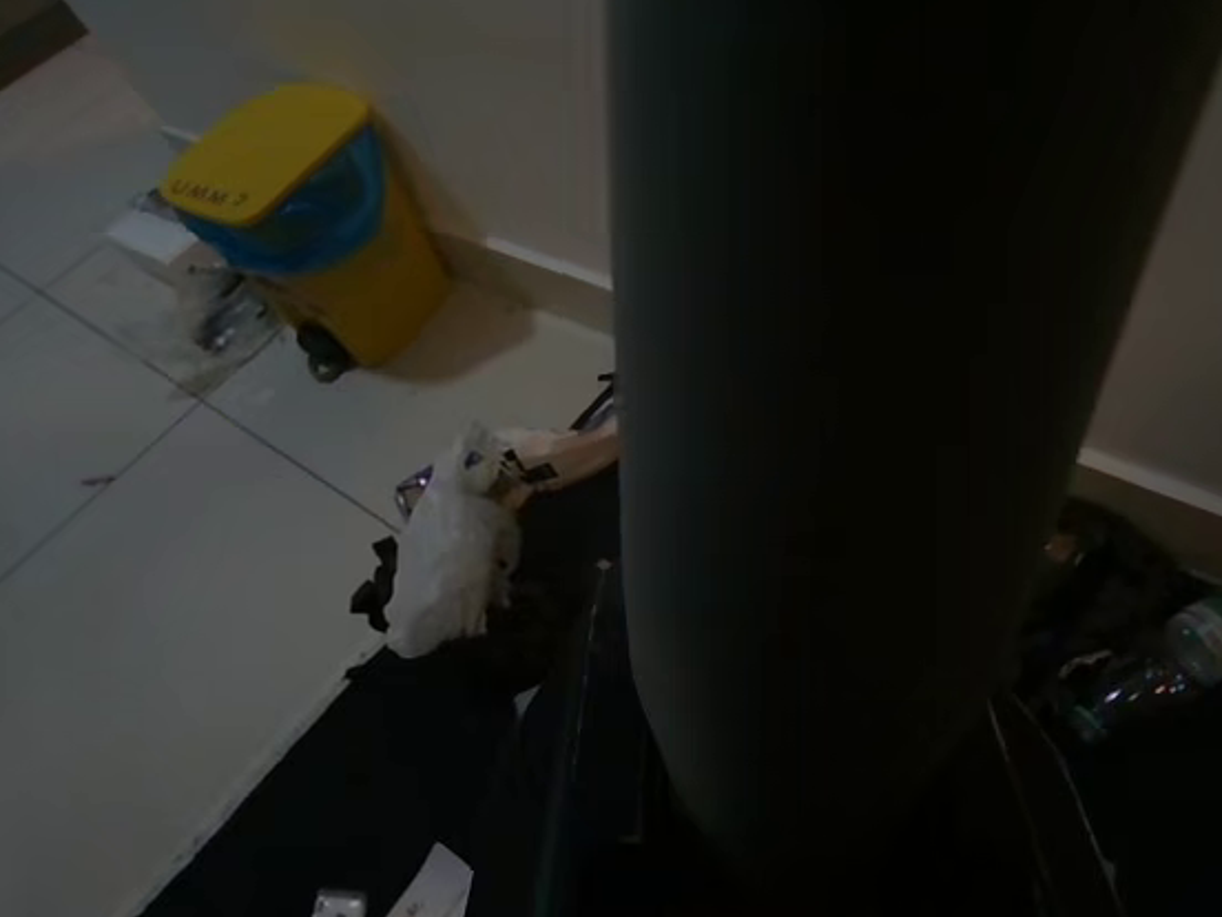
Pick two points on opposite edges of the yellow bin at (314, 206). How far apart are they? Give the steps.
Real span ≈ 26.3 cm
Edge pixels: (233, 113), (420, 329)
Span in the image = √((420 - 233)² + (329 - 113)²) = 286 px
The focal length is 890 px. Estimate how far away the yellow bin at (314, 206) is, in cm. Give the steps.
Distance from the camera = focal length · real span / span in the image = 890 · 26.3 / 286 = 81.8 cm
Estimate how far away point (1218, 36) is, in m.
0.039
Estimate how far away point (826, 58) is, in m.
0.038
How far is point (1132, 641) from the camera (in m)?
0.532
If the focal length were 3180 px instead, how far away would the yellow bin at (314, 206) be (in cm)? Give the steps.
Distance from the camera = focal length · real span / span in the image = 3180 · 26.3 / 286 = 292.4 cm
